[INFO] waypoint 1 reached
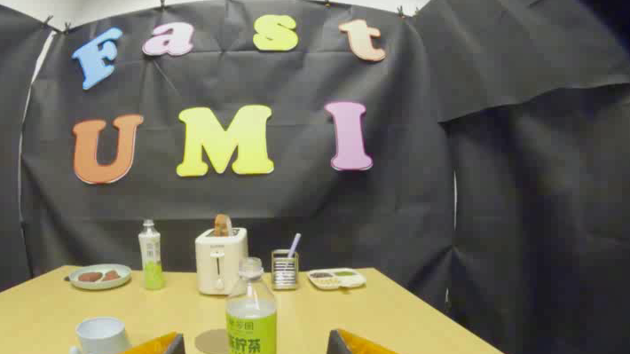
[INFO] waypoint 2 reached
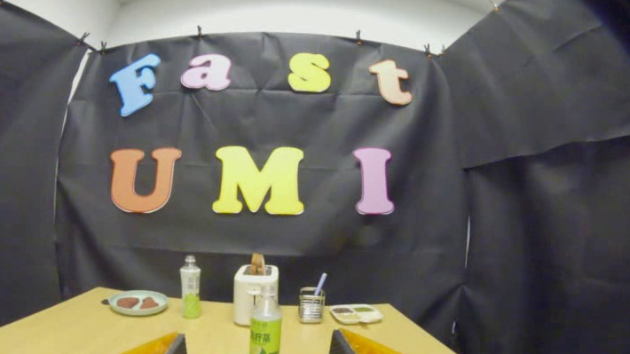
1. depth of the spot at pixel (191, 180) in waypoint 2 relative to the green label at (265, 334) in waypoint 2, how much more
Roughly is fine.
It's 0.56 meters farther away.
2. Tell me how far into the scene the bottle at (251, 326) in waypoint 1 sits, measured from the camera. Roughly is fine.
0.27 meters or so.
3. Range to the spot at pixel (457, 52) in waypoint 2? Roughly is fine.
Roughly 1.13 meters.
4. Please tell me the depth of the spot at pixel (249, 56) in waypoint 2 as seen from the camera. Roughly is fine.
Roughly 1.19 meters from the viewpoint.
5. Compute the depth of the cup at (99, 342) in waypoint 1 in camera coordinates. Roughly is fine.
The depth is 0.22 meters.
